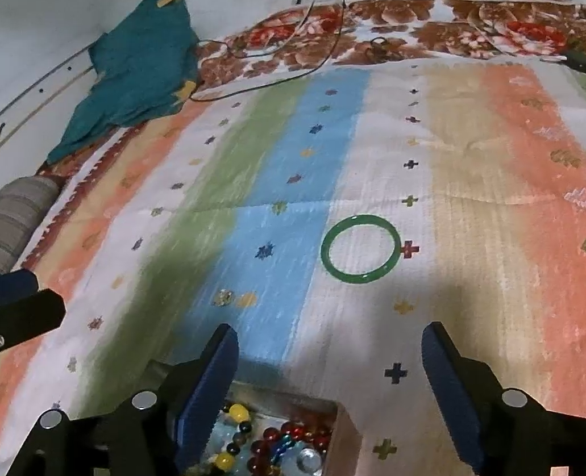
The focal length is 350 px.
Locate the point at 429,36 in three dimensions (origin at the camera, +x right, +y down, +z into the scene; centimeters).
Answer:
(28.4, -44.8, 63.1)

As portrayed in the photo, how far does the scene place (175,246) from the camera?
1.310 feet

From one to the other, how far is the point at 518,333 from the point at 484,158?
0.711 feet

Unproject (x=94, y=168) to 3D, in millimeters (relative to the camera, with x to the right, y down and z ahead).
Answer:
(-453, -156, 687)

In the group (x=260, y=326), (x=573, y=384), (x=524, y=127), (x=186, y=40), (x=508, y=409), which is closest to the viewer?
(x=508, y=409)

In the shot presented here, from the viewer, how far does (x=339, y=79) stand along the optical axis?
1.963 ft

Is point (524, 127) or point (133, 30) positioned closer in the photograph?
point (524, 127)

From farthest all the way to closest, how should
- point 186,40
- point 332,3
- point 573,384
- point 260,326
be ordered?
point 186,40 → point 332,3 → point 260,326 → point 573,384

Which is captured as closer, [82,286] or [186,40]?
[82,286]

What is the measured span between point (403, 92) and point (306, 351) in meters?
0.437

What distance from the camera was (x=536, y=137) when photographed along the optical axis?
345mm

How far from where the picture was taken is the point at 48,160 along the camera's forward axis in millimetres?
794

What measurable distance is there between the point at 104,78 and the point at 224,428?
989mm

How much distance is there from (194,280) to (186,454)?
0.967 feet

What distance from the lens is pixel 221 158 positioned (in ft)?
1.678

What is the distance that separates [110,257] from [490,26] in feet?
2.796

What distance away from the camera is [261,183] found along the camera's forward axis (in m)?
0.436

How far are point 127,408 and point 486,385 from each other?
0.090m

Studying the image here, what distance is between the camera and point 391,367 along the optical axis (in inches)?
9.03

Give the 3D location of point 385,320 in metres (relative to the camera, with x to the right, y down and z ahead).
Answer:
(0.070, 0.063, 0.258)

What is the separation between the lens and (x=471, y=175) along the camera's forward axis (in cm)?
33.1

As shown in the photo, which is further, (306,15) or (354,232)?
(306,15)

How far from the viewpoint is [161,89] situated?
2.606ft
